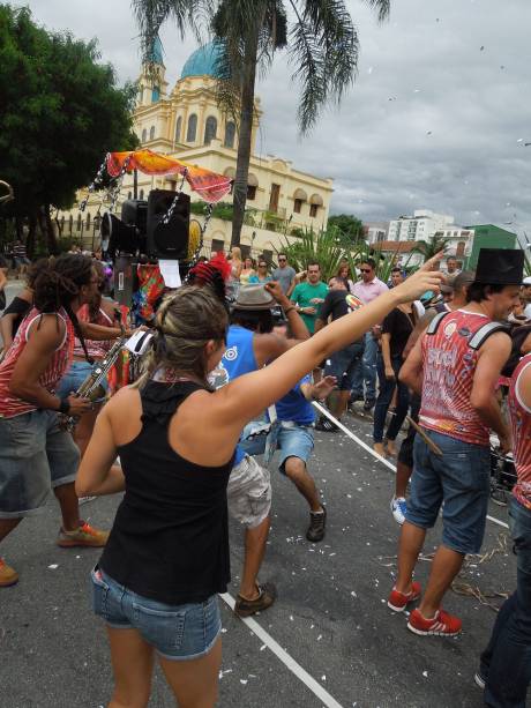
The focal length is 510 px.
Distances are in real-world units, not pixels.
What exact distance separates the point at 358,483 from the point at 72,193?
90.1 feet

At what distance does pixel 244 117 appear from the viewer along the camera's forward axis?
35.9 feet

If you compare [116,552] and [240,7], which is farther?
[240,7]

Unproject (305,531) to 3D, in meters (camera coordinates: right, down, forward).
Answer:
(0.29, 1.29, 3.68)

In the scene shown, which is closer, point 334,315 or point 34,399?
point 34,399

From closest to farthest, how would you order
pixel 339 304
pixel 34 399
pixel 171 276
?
pixel 34 399, pixel 171 276, pixel 339 304

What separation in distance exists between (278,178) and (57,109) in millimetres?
32597

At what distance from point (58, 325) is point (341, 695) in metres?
2.19

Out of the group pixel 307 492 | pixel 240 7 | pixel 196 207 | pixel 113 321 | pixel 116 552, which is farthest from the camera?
pixel 196 207

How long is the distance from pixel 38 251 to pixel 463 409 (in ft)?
106

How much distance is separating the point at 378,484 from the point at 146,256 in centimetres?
355

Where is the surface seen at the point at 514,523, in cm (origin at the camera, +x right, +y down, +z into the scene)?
(100, 68, 203)

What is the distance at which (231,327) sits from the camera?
112 inches

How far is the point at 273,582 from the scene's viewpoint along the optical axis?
304 centimetres

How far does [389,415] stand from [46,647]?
17.7ft

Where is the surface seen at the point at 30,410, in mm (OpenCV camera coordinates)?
(-1258, 303, 2707)

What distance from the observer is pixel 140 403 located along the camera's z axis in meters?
1.43

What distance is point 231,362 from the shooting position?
8.87 feet

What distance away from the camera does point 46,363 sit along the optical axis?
2.59 metres

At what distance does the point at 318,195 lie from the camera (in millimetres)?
54938

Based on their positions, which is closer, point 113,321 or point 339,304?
point 113,321

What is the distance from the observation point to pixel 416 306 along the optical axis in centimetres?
552

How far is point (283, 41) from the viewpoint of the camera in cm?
1140
